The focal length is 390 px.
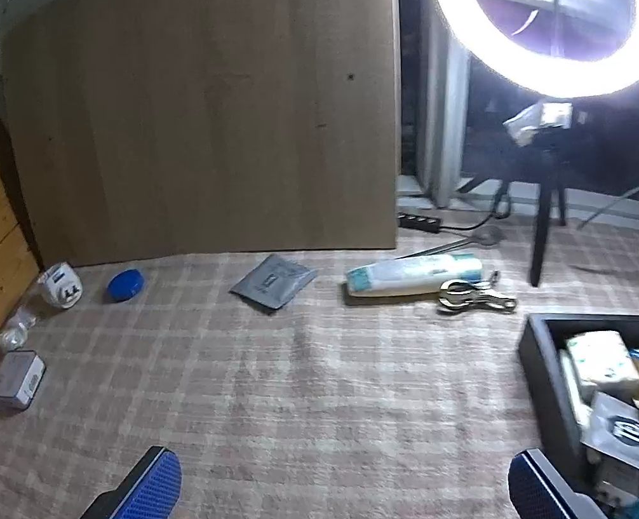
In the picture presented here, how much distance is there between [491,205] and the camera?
0.536 metres

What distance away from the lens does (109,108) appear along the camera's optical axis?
392 millimetres

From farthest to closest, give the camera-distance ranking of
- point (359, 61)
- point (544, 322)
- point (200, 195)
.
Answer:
point (200, 195) > point (359, 61) > point (544, 322)

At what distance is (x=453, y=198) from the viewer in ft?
1.811

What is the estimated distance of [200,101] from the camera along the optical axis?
384 millimetres

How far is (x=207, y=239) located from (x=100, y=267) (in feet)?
0.585

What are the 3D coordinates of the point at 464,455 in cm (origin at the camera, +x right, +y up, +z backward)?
(11.1, -14.7, -25.5)

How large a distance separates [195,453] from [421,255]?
29.9cm

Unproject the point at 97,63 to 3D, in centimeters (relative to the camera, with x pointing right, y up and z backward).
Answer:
(-26.0, 24.4, -36.4)

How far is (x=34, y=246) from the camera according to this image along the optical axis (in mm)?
506

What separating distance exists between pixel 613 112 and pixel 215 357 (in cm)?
65.3

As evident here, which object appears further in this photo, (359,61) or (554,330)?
(359,61)

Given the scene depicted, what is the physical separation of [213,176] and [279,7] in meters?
0.203

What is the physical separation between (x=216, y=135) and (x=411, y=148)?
278mm

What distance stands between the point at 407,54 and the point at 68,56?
42.6cm

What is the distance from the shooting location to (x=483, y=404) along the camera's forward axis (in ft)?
0.943

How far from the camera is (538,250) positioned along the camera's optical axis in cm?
39.3

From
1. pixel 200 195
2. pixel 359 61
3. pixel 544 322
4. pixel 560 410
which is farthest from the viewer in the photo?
pixel 200 195

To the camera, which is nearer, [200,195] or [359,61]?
[359,61]

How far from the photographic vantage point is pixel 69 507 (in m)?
0.234

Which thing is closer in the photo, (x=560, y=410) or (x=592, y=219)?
(x=560, y=410)

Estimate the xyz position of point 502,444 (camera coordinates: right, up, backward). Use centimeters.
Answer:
(14.4, -14.1, -25.6)

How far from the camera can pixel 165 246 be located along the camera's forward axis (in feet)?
1.587
